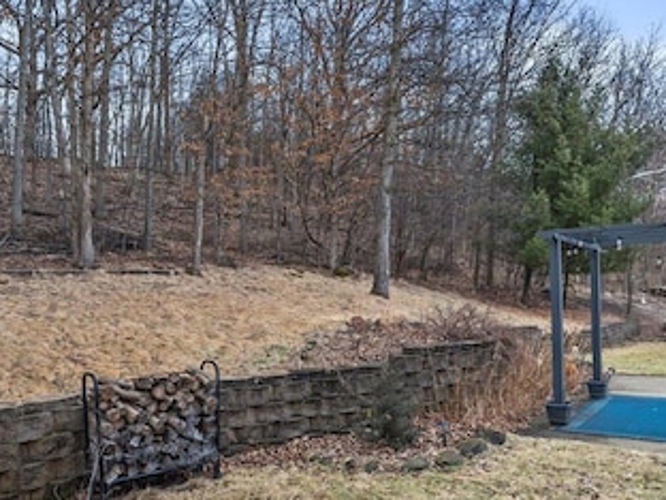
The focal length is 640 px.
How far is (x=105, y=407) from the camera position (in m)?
4.34

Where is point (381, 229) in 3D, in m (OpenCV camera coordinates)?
(0.93, -0.36, 12.74)

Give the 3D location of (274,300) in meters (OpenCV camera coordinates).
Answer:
(-0.89, 0.78, 9.53)

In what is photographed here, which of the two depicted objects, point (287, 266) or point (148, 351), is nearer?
point (148, 351)

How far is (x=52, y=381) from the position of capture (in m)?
4.99

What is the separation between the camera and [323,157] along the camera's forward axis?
13.5 metres

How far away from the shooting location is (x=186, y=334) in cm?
684

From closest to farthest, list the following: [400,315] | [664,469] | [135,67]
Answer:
[664,469] → [400,315] → [135,67]

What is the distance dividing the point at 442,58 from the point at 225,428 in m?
10.9

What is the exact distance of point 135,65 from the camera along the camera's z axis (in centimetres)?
1609

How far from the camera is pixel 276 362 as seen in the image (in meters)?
6.45

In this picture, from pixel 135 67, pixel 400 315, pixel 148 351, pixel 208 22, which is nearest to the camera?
pixel 148 351

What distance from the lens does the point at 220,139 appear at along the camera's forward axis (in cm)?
1330

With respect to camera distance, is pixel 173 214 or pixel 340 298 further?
pixel 173 214

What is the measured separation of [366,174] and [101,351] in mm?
10068

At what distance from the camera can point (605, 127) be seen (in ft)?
59.8

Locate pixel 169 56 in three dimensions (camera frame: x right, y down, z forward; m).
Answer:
(-3.43, -3.98, 13.74)

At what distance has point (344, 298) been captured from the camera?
11180 mm

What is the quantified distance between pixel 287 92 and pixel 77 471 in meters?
10.7

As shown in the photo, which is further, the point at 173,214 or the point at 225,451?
the point at 173,214

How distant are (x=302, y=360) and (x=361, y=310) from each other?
3.75m

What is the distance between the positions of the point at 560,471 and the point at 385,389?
1.54 meters

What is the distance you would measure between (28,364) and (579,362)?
777cm
